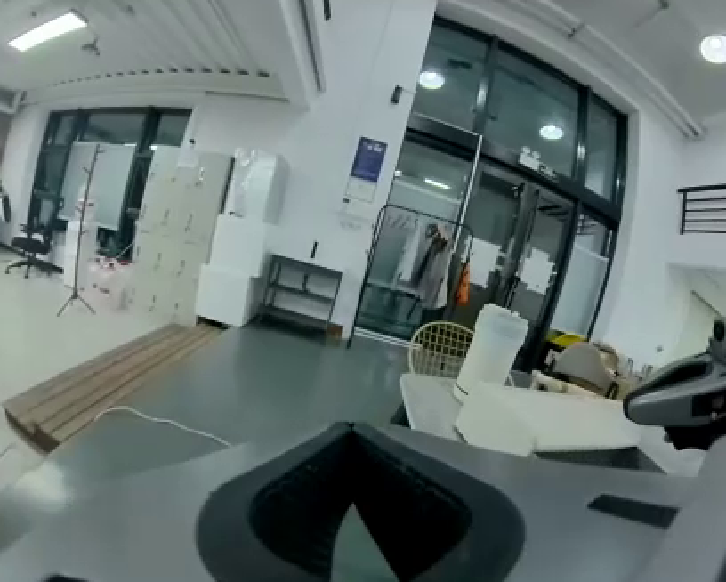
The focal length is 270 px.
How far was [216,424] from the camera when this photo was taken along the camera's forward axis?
1080mm

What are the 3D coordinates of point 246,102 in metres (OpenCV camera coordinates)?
(-1.249, -2.079, 2.437)

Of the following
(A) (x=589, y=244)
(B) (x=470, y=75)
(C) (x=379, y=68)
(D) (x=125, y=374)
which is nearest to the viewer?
(D) (x=125, y=374)

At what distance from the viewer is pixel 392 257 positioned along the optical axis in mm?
2998

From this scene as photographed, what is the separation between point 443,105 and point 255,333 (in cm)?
337.6

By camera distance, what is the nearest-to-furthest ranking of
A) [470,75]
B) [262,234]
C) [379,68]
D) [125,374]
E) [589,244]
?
[125,374] < [262,234] < [379,68] < [470,75] < [589,244]

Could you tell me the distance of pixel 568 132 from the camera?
120.34 inches

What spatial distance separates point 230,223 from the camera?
218.7cm

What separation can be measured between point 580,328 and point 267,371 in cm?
430.0

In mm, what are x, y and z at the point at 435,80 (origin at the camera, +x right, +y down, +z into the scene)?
(927, -2622, 2826)

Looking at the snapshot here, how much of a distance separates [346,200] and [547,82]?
355.3 centimetres

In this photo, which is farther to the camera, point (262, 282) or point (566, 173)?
point (566, 173)

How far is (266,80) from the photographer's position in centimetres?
231.1

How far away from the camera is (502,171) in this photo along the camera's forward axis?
9.767 ft

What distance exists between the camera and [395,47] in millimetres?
2459

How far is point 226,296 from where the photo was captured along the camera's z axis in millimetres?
2254

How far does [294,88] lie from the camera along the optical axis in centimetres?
212.3

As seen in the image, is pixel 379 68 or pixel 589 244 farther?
pixel 589 244

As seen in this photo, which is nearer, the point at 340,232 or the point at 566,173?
the point at 340,232

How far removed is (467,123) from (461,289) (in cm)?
208.7

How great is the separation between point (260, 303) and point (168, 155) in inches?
69.41

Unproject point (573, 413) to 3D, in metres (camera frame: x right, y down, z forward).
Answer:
(0.295, 0.169, 0.303)

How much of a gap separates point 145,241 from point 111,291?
73.6cm
